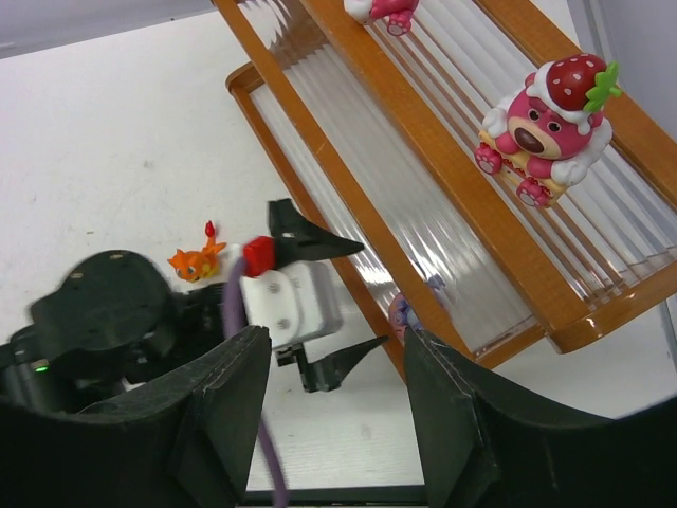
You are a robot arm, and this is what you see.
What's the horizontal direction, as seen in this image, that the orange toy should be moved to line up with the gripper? Right
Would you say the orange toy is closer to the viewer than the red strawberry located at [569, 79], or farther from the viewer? Farther
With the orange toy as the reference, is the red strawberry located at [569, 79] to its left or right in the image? Right
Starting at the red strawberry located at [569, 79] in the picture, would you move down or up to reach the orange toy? Down
